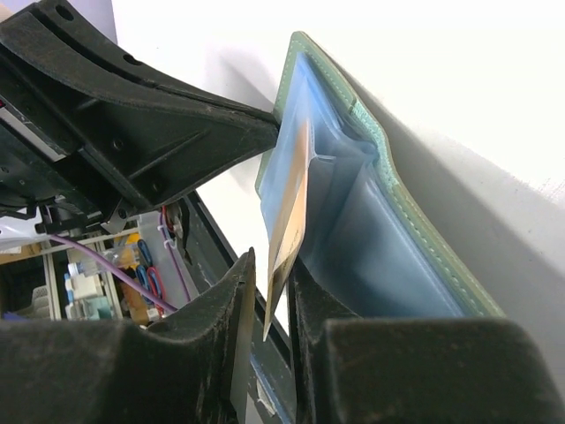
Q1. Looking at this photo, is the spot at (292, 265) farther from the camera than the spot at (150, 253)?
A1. No.

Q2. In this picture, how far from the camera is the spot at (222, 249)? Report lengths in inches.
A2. ~13.8 inches.

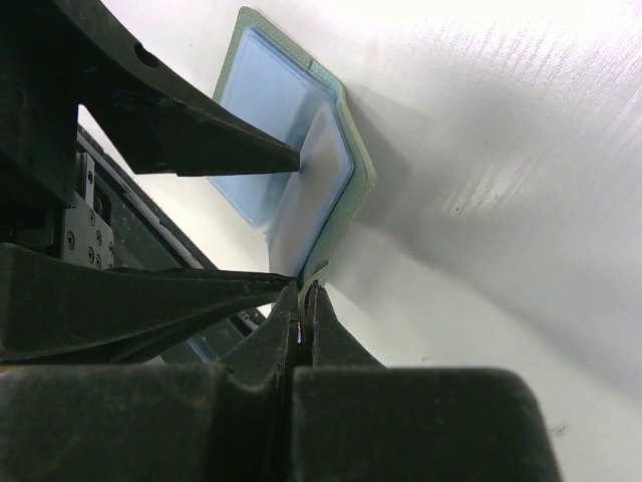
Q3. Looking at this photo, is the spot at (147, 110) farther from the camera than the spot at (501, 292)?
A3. No.

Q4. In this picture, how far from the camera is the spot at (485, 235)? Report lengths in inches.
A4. ~6.5 inches.

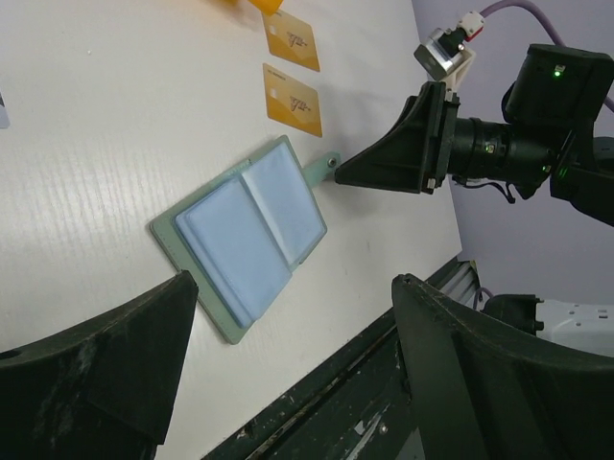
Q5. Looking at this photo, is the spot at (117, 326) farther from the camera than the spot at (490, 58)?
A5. No.

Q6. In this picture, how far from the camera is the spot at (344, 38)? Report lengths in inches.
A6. ~19.0 inches.

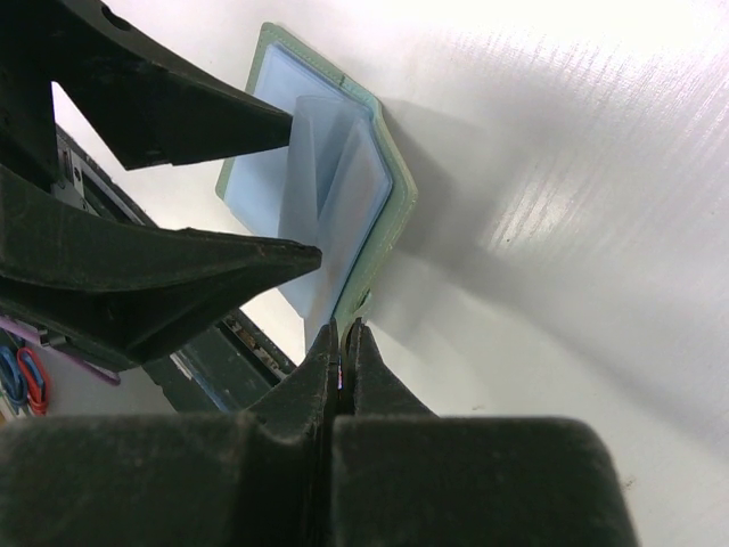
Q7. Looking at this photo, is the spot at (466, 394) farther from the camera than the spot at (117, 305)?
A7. Yes.

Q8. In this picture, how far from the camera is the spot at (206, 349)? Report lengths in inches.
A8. ~13.7 inches.

